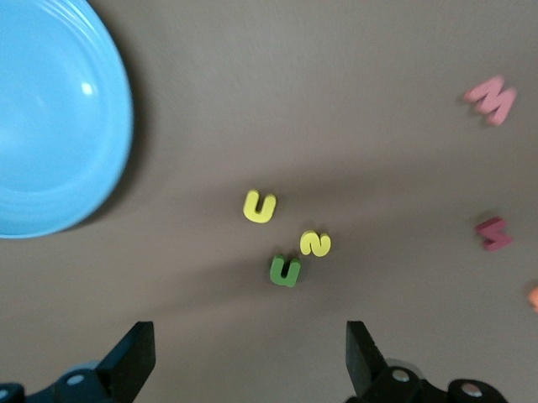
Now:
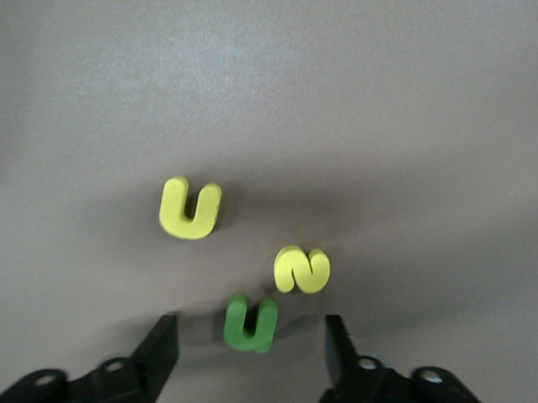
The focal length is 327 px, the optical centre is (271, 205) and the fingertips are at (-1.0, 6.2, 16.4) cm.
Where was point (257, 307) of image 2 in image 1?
[289, 262]
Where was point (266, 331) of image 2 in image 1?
[293, 275]
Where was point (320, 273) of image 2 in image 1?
[325, 246]
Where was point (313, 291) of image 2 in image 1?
[321, 255]
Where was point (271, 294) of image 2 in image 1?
[298, 255]
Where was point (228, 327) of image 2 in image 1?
[272, 271]
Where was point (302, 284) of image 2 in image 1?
[315, 251]
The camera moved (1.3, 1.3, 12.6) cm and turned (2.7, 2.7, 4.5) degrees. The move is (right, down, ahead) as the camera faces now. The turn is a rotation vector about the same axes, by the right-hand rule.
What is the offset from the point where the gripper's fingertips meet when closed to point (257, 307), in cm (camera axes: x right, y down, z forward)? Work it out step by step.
Match in image 1: (289, 262)
Lens distortion: small
With the camera's turn undone = (289, 262) rotated by (-2.7, -2.7, -4.5) degrees = (279, 277)
Shift in y = 277 − 307 = -30 px
Pixels from centre = 277 − 205 = 72 px
Depth = (focal length × move down − pixels from centre × move ahead) ÷ shift = (327 × 1.3 − 72 × 12.6) ÷ (-30) = (425.1 − 907.2) ÷ (-30) = -482.1 ÷ (-30) = 16.1 cm
Right of the camera = (x − centre x) × depth ÷ focal length = (257 − 271) × 16.1 ÷ 327 = -0.7 cm
Down from the camera = (y − centre y) × depth ÷ focal length = (307 − 205) × 16.1 ÷ 327 = 5.0 cm
From the fingertips = (right, down, depth) − fingertips = (-0.7, 5.0, 16.1) − (-1.0, 6.2, 16.4) = (0.3, -1.2, -0.3) cm
Between the fingers? maybe
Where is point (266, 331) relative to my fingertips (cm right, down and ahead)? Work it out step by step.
Match in image 1: (293, 275)
Lens distortion: small
With the camera's turn undone = (293, 275) rotated by (-2.7, -2.7, -4.5) degrees = (284, 290)
Shift in y = 290 − 331 = -41 px
Pixels from centre = 290 − 205 = 85 px
Depth = (focal length × move down − pixels from centre × move ahead) ÷ shift = (327 × 1.3 − 85 × 12.6) ÷ (-41) = (425.1 − 1071) ÷ (-41) = -645.9 ÷ (-41) = 15.8 cm
Right of the camera = (x − centre x) × depth ÷ focal length = (266 − 271) × 15.8 ÷ 327 = -0.2 cm
Down from the camera = (y − centre y) × depth ÷ focal length = (331 − 205) × 15.8 ÷ 327 = 6.1 cm
From the fingertips = (right, down, depth) − fingertips = (-0.2, 6.1, 15.8) − (-1.0, 6.2, 16.4) = (0.8, -0.1, -0.6) cm
Between the fingers? yes
